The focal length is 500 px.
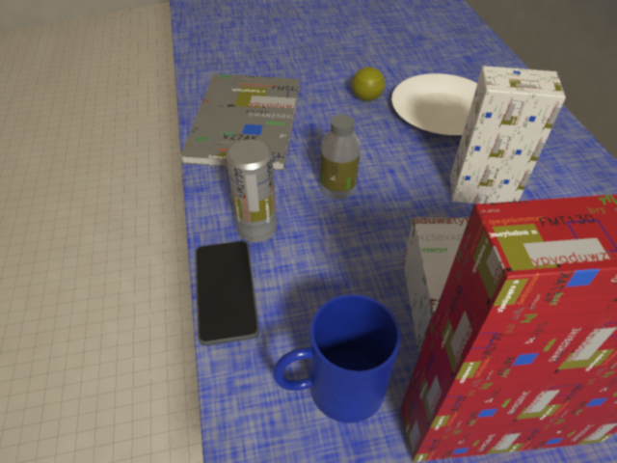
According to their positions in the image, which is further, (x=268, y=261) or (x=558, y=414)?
(x=268, y=261)

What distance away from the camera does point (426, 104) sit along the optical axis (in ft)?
2.82

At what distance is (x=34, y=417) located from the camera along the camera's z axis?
1344mm

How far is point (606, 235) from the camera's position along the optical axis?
27.1 centimetres

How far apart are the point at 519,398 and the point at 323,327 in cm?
18.5

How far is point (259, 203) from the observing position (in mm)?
599

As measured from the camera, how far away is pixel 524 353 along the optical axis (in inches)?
12.64

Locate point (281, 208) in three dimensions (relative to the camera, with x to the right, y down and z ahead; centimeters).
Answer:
(-3.8, -3.2, 69.8)

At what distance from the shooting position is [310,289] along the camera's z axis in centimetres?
60.7

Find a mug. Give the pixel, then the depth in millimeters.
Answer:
[348,346], 542 millimeters

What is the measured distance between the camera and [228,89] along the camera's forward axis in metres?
0.87

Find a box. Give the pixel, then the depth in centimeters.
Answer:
(504, 133), 61.3 centimeters

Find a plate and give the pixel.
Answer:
(435, 102)

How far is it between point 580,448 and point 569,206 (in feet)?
1.06

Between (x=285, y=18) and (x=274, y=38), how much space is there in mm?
87

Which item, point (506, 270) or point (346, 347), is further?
point (346, 347)

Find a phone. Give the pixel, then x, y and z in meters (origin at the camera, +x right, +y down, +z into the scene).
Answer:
[225,293], at (-0.099, 0.074, 0.593)

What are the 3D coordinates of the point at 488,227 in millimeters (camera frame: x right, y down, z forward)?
(99, -2, 275)

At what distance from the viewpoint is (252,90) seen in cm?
86.6

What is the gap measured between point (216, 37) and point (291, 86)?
25.7 centimetres

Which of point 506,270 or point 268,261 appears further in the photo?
point 268,261
